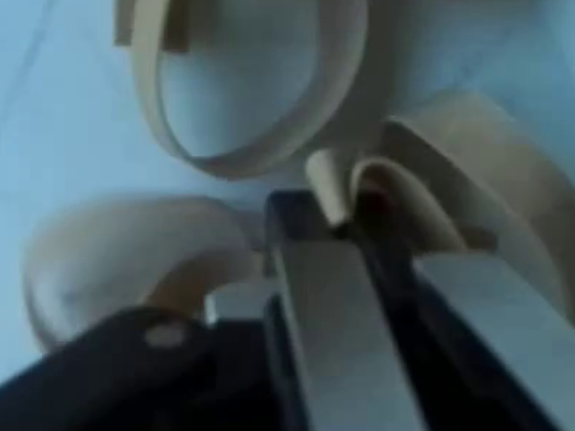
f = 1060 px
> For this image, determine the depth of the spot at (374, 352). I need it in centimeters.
11.5 centimeters
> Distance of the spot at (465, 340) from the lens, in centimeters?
12.7 centimeters
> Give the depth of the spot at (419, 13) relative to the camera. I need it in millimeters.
187 millimeters
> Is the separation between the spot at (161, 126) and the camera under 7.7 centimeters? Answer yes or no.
No
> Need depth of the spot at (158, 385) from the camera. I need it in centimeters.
10.9 centimeters
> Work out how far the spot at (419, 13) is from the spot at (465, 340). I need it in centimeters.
7.7 centimeters
